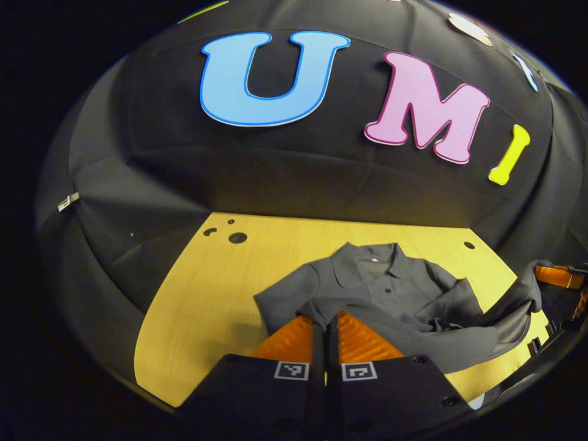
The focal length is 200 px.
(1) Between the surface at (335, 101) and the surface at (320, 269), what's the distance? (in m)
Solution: 0.45 meters
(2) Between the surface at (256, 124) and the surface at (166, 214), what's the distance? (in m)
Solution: 0.44 meters
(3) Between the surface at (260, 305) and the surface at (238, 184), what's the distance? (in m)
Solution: 0.36 meters
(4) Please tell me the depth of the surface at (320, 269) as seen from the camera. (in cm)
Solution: 45 centimeters
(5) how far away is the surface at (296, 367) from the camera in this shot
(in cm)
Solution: 6 centimeters
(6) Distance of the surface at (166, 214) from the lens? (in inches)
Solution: 22 inches
